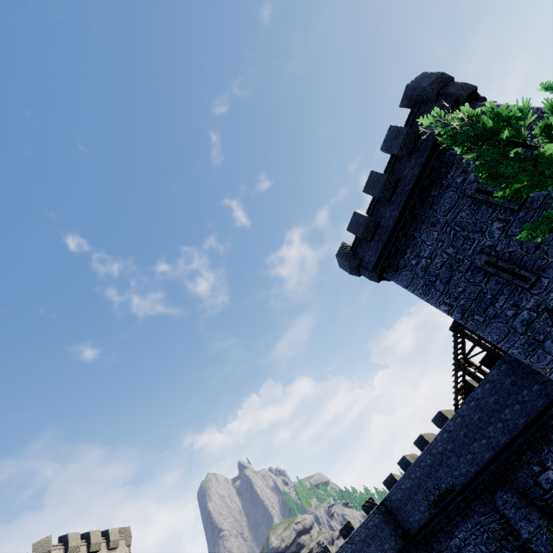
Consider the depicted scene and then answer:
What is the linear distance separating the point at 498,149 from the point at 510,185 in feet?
3.48

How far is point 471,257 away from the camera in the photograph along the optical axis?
540 inches

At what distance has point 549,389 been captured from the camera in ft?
45.9

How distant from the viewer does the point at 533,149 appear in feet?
18.1

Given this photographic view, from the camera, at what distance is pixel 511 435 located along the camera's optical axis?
49.8 ft

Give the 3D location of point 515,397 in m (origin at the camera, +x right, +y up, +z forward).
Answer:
(12.99, -6.56, 15.04)

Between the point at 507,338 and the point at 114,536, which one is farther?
the point at 114,536

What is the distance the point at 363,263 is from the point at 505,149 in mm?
12336

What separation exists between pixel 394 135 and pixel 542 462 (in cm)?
1932

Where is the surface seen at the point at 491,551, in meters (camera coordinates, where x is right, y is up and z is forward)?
(12.89, -16.52, 16.59)

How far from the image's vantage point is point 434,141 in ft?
47.0

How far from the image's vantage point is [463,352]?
1900 cm

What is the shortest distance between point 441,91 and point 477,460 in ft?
68.4

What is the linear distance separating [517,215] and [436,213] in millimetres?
3372

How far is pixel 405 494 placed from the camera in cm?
2012

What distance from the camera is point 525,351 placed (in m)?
12.3

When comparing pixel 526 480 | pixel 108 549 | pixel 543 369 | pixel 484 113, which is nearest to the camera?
pixel 543 369

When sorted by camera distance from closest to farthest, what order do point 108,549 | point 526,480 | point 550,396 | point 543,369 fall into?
1. point 543,369
2. point 550,396
3. point 526,480
4. point 108,549

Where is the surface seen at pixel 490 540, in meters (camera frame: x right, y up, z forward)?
(12.85, -15.86, 16.61)

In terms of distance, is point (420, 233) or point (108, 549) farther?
point (108, 549)

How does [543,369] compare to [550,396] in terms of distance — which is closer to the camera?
[543,369]

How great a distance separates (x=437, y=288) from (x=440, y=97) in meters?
9.80

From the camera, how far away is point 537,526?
46.5 ft
